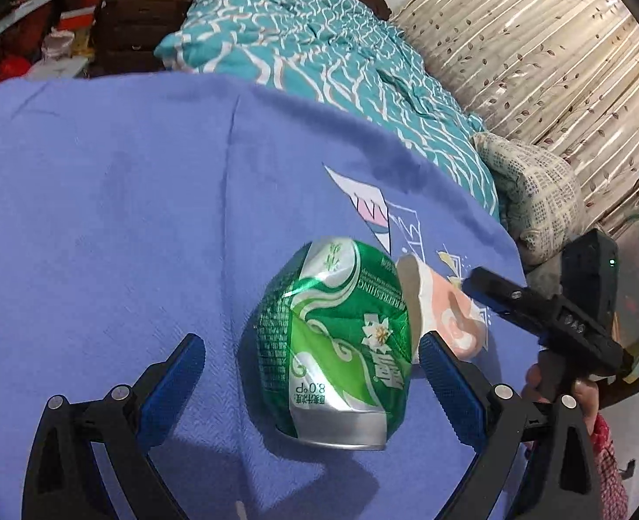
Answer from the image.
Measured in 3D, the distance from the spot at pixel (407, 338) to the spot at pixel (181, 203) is 16.8 cm.
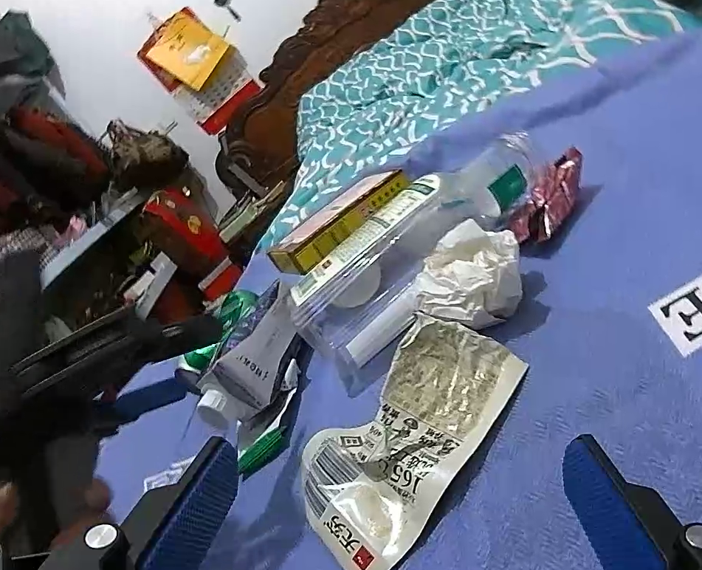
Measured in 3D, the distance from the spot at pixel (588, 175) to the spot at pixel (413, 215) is 14.5 cm.
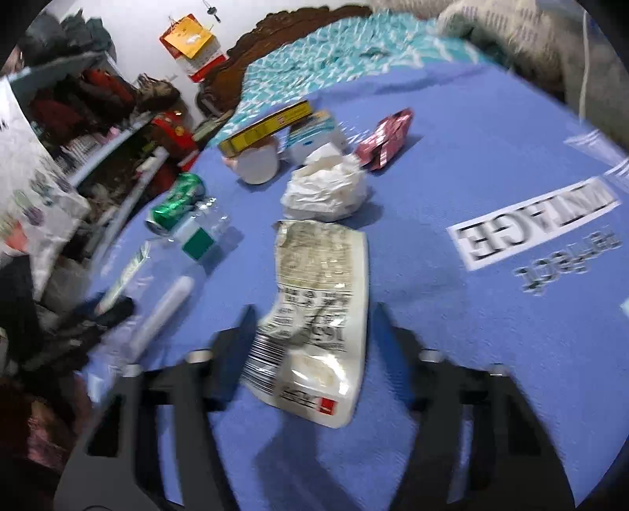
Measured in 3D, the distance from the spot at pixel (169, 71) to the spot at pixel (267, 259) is 240.4 cm.
